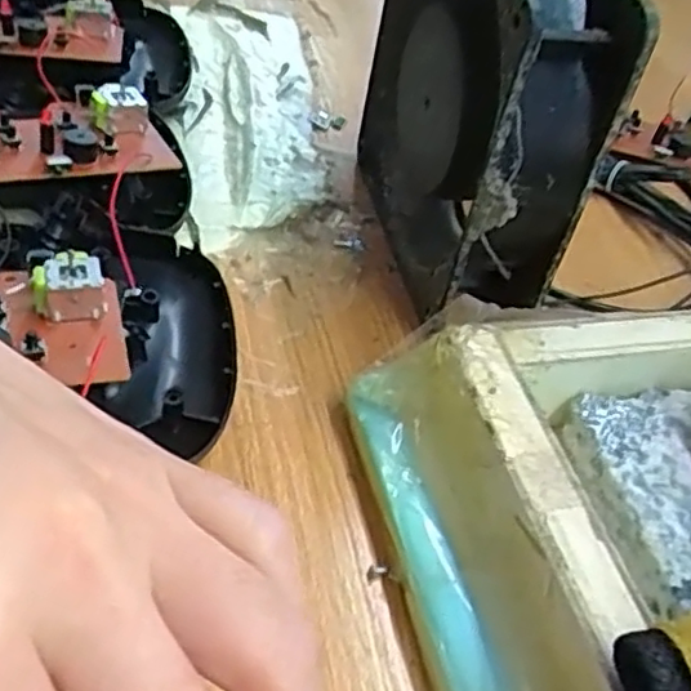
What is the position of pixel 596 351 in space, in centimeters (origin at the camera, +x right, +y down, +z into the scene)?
(7.5, 0.2, 24.3)

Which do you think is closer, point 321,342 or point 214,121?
point 321,342

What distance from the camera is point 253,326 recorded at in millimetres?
283

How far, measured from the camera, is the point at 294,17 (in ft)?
1.513

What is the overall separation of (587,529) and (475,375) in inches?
2.03

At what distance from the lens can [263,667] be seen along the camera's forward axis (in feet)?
0.432

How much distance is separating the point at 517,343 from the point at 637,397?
0.145 feet

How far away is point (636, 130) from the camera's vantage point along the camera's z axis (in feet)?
1.373

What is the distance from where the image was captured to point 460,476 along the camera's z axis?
0.732 ft

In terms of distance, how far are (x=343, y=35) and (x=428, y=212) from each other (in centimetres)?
17.2

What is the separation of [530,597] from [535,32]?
0.142 m

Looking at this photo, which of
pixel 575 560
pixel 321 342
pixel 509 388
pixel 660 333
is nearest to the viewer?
pixel 575 560

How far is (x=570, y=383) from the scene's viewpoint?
245 millimetres

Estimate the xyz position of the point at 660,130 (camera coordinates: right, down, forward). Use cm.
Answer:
(15.7, -10.7, 40.6)

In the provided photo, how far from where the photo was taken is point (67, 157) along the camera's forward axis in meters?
0.283

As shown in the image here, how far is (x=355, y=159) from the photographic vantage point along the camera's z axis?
369mm

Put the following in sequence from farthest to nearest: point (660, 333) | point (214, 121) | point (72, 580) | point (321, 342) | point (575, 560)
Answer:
point (214, 121) > point (321, 342) > point (660, 333) > point (575, 560) > point (72, 580)

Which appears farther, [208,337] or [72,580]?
[208,337]

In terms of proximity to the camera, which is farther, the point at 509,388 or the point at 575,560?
the point at 509,388

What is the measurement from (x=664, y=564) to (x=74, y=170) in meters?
0.226

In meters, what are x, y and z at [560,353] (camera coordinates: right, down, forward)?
(0.063, 0.002, 0.239)

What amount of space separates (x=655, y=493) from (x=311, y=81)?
0.894 feet

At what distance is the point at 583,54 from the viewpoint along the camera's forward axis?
0.778ft
